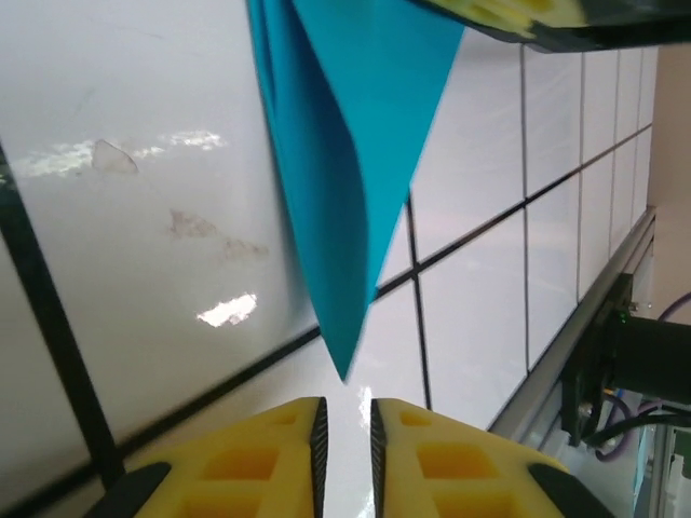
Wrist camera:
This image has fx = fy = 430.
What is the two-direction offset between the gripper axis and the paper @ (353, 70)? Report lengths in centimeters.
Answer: right by 0.1 and up by 6.8
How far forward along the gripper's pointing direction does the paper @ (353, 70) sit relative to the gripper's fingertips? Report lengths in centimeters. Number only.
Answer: 5.1
